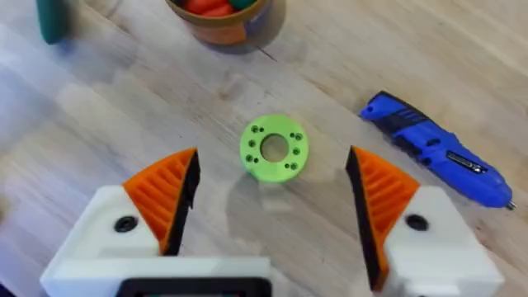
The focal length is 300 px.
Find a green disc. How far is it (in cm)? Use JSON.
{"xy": [274, 148], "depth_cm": 40.5}
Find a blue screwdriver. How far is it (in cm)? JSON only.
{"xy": [436, 150], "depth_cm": 36.5}
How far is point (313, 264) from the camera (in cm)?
38.5
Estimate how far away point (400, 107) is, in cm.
37.8
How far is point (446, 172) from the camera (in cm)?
36.8
